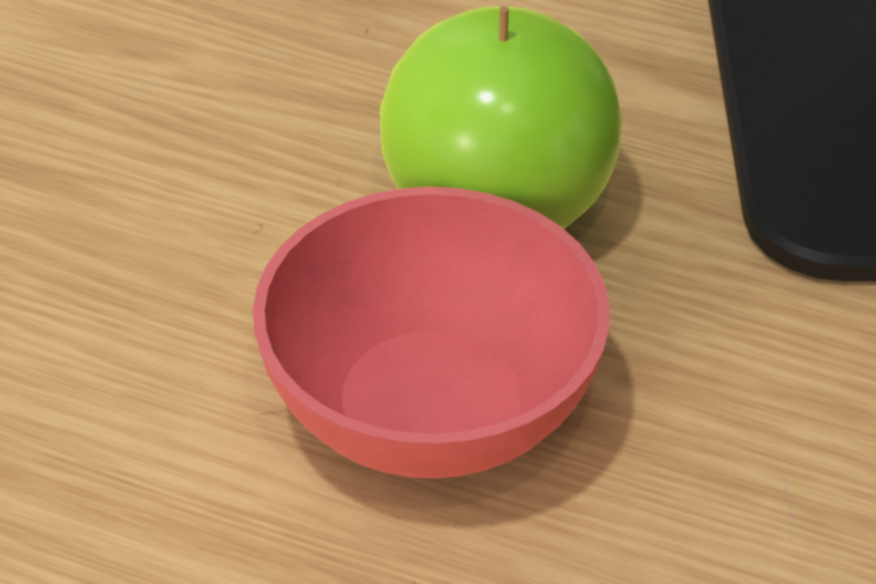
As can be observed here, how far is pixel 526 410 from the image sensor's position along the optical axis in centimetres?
57.7

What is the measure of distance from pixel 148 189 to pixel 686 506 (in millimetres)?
188

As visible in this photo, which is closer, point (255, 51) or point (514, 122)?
point (514, 122)

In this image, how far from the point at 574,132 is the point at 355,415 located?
0.311 ft

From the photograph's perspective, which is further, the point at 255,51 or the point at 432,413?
the point at 255,51

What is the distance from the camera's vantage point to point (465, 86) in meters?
0.588

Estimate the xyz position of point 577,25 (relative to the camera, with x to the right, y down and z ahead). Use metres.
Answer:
(0.044, -0.084, 0.699)

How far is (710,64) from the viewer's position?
68.5 centimetres

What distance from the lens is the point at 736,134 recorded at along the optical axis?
64.9 centimetres

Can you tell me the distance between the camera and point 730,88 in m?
0.663

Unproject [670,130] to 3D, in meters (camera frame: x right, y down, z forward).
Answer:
(0.069, -0.048, 0.664)

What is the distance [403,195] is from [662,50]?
0.450ft

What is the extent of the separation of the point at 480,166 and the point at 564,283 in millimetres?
38

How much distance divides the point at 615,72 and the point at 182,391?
0.180m

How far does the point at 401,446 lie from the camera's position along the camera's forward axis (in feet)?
1.740

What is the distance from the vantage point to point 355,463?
1.877 ft

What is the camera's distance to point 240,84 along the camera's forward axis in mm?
678

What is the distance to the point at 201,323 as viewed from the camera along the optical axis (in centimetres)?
60.7

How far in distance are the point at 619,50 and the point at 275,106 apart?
0.356 ft

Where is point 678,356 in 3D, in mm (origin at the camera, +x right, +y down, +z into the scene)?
(65, 17, 599)

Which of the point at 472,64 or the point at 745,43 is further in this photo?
the point at 745,43
